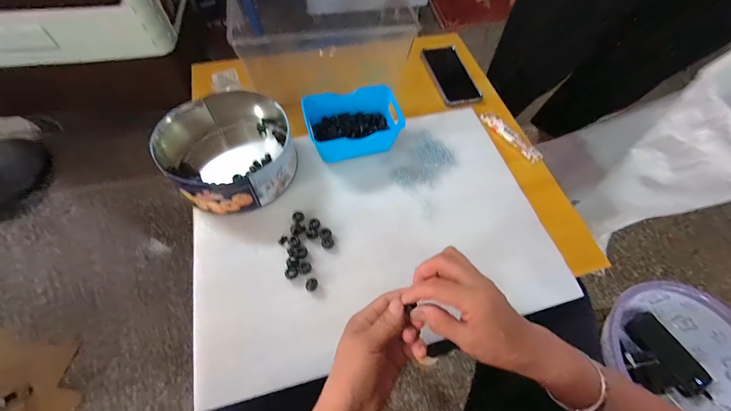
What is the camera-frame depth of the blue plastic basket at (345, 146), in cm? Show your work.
Edges: (308, 132), (402, 112)
Physical span parallel to the image plane: about 16.0 cm
Span in pixels = sqrt((402 - 308)^2 + (132 - 112)^2) = 96 px
Focal length: about 310 px
Depth = focal length * physical span / span in pixels = 310 * 16.0 / 96 = 51.7 cm
